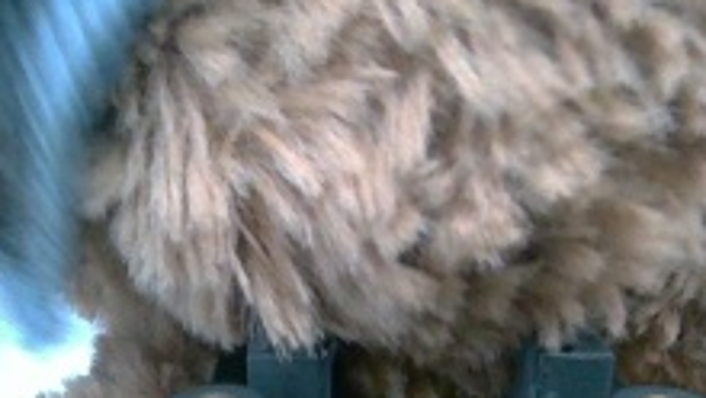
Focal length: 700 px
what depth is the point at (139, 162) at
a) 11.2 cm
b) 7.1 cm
b)
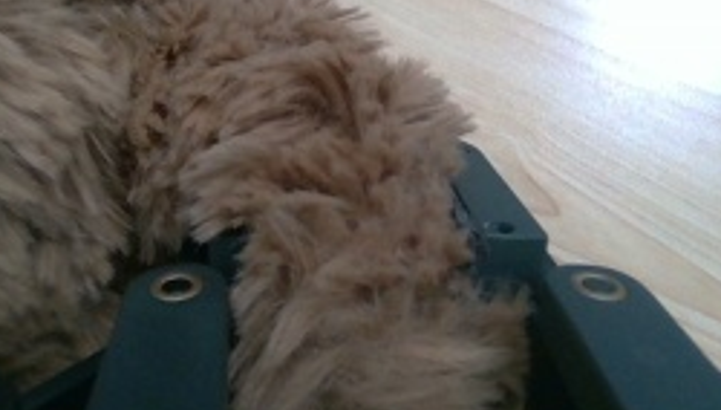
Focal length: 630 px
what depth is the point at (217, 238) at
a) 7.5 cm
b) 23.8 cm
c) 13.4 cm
a)
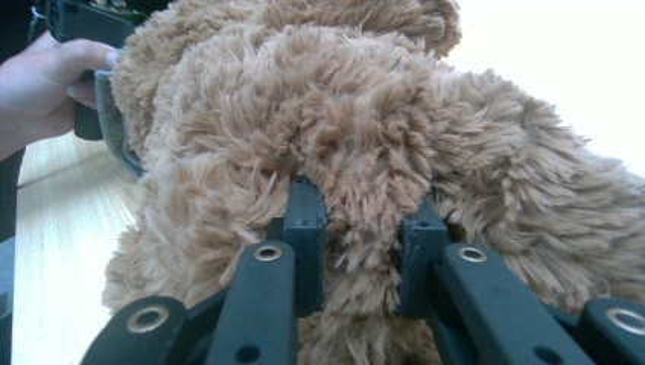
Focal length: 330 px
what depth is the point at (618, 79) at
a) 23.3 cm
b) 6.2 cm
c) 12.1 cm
a)
